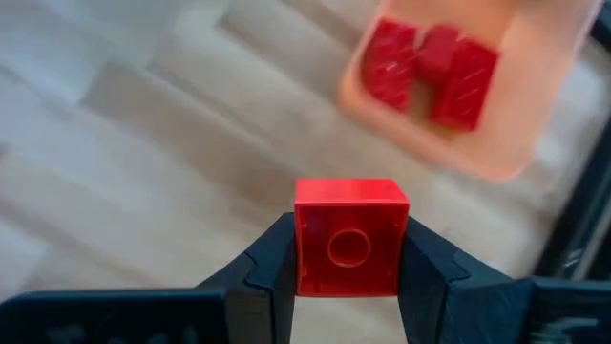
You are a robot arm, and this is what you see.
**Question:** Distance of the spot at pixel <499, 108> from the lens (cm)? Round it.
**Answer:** I'd estimate 25 centimetres.

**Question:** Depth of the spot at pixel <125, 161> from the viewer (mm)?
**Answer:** Depth: 207 millimetres.

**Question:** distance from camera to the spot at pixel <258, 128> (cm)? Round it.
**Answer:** That's 22 centimetres.

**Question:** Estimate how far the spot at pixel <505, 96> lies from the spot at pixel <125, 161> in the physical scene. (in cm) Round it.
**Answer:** Roughly 29 centimetres in a straight line.

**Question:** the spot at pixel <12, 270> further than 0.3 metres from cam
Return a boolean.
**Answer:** false

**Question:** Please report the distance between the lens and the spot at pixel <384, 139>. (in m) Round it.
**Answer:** 0.24 metres, roughly.

